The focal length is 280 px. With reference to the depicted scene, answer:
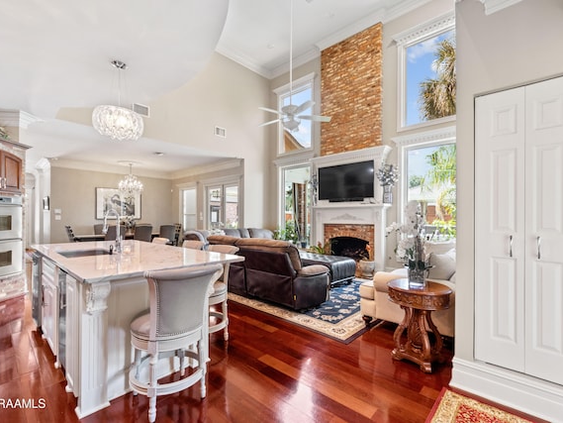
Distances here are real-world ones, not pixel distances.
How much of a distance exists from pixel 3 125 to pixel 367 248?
22.9 ft

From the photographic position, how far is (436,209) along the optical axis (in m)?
5.56

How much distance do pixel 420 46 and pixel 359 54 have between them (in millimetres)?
1292

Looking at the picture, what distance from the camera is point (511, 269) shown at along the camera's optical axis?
6.55 ft

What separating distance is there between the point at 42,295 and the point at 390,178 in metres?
5.87

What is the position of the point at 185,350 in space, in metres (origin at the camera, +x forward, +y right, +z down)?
(2.26, -0.79, 1.14)

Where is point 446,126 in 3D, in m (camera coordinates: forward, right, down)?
(5.41, 3.17, -1.63)

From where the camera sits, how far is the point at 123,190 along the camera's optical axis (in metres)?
9.12

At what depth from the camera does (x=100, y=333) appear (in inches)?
71.0

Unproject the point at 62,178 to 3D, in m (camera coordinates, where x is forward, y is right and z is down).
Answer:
(8.02, -6.47, -0.97)

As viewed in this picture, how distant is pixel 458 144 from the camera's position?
2.22 meters

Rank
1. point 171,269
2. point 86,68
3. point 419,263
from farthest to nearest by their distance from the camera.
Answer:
point 86,68, point 419,263, point 171,269

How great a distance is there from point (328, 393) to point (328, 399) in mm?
66

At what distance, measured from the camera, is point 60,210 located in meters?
7.95

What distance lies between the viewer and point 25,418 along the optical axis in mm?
1723

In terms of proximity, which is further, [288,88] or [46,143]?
[288,88]

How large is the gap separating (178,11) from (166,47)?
0.54m

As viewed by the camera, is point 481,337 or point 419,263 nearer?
point 481,337

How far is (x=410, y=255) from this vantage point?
256cm

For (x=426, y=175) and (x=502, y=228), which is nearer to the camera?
(x=502, y=228)

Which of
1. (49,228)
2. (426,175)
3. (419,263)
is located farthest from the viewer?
(49,228)

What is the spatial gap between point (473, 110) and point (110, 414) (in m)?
3.33

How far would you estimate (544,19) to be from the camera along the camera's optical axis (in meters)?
1.90
